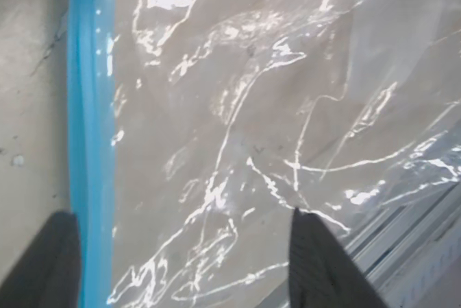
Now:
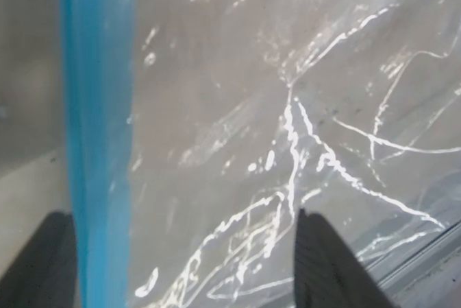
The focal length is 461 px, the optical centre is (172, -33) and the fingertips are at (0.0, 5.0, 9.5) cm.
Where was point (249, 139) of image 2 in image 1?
[196, 170]
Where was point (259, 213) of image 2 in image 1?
[210, 229]
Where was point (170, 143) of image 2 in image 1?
[138, 175]
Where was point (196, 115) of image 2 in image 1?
[156, 154]
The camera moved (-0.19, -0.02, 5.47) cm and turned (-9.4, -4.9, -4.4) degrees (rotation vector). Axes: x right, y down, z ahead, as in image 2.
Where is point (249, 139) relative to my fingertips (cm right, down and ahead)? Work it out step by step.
In image 1: (196, 170)
Lens distortion: small, but non-square pixels can throw off triangulation
Estimated depth ≈ 13.3 cm
Right of the camera ≈ 2.2 cm
Down from the camera ≈ 4.6 cm
Offset = (right, down, depth) - fingertips = (2.2, 4.6, 13.3) - (0.0, 5.0, 9.5) = (2.2, -0.4, 3.8) cm
Would the fingertips close on that exact spot? no
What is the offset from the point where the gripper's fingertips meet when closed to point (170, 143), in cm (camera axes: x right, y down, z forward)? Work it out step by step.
In image 1: (138, 175)
Lens distortion: small, but non-square pixels can throw off triangulation
Estimated depth ≈ 11.9 cm
Right of the camera ≈ -0.1 cm
Down from the camera ≈ 4.2 cm
Offset = (right, down, depth) - fingertips = (-0.1, 4.2, 11.9) - (0.0, 5.0, 9.5) = (-0.1, -0.8, 2.4) cm
Would the fingertips close on that exact spot? no
